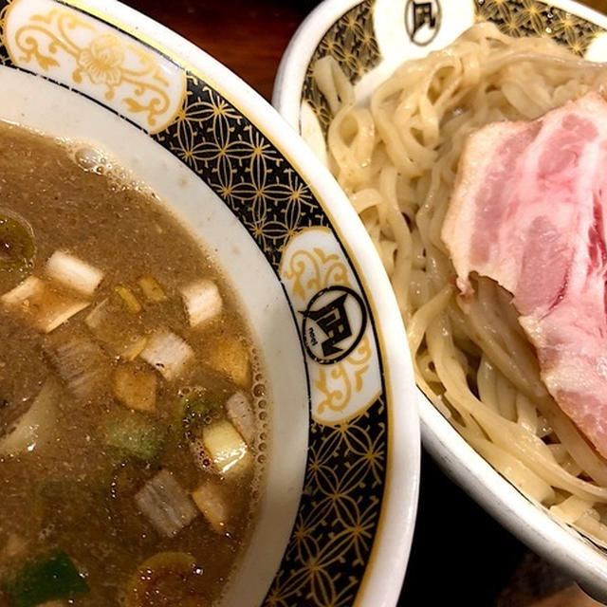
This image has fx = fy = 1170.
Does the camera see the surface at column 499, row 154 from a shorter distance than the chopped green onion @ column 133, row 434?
No
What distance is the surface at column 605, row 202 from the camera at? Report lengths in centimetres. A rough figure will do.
33 centimetres from the camera.
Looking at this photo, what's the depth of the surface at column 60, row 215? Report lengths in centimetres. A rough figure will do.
29 centimetres or so.
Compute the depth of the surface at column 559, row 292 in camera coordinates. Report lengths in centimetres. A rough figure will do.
It's about 32 centimetres away.
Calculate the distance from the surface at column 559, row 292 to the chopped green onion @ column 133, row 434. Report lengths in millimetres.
About 123 millimetres, straight-line.
